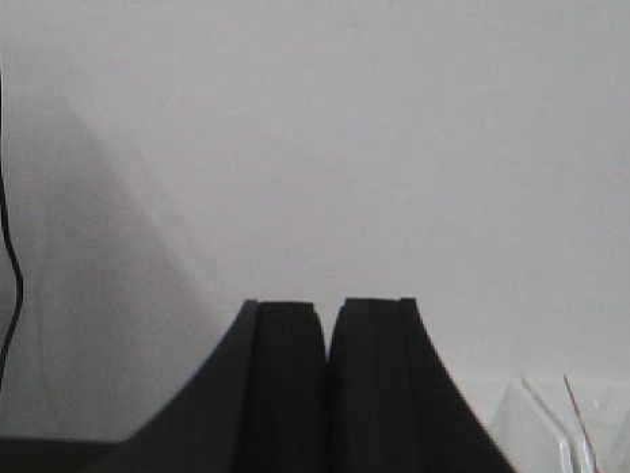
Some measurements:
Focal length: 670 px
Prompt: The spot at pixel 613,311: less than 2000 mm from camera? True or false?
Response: true

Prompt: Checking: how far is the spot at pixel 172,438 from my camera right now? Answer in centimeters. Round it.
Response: 8 cm

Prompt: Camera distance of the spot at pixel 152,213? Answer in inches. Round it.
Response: 34 in

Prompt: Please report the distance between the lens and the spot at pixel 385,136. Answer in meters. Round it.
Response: 0.85 m

